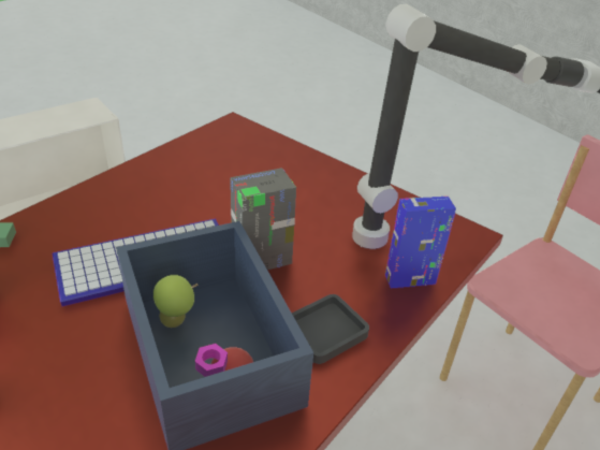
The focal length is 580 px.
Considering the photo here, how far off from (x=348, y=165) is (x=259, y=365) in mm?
712

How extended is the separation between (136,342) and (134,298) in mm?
123

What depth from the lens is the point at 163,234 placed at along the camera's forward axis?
1091mm

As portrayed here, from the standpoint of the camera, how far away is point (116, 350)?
891mm

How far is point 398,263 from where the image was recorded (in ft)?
3.264

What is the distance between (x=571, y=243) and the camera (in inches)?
105.23

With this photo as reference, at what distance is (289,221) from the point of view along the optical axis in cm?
100.3

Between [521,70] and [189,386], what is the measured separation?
788 millimetres

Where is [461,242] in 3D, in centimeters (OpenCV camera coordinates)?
(32.2, 3.5, 114.6)

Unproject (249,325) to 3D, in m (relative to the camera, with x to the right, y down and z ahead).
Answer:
(-0.082, 0.165, 0.940)

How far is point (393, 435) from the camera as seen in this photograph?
183.3 centimetres

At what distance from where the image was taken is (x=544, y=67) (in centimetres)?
104.8

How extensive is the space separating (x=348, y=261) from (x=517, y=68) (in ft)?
1.517

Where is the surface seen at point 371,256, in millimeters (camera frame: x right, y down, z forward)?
(138, 60, 1098)

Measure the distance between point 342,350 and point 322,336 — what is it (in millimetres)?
42

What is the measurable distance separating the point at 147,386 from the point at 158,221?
393mm

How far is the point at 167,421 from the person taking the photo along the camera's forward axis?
0.715 m

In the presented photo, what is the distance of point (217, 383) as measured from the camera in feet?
2.330
